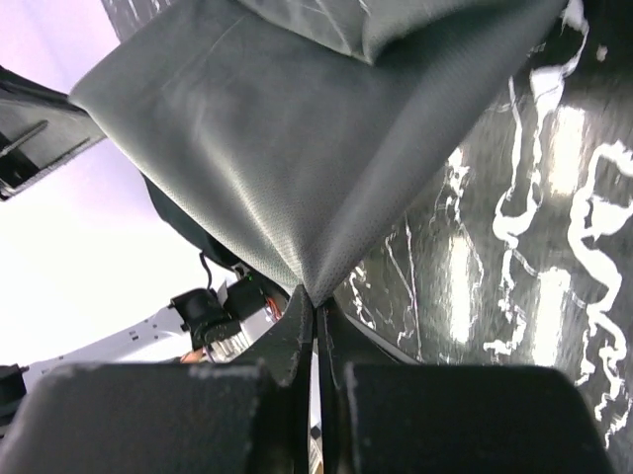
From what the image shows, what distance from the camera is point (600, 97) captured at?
0.148m

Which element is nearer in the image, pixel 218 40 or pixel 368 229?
pixel 368 229

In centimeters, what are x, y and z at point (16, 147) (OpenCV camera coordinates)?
(-19.3, -5.9, 24.2)

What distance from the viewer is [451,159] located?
0.726ft

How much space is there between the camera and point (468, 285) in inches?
10.29

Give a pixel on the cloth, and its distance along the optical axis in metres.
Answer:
[268, 148], 0.179 metres

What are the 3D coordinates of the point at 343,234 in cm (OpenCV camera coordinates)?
(0.8, -0.2, 13.8)

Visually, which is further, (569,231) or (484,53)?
(569,231)

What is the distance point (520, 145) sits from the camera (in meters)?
0.183

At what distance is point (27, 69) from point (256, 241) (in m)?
0.685

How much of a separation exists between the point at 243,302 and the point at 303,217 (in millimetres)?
497

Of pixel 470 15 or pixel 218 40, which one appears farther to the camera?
pixel 218 40

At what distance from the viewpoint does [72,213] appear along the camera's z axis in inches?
28.17

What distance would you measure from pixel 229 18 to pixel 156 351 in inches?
18.23

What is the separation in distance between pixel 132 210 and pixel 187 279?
209 millimetres

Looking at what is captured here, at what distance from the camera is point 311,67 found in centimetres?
20.0

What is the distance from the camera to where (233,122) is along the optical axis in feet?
0.633

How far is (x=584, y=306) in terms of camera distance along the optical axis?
7.83 inches
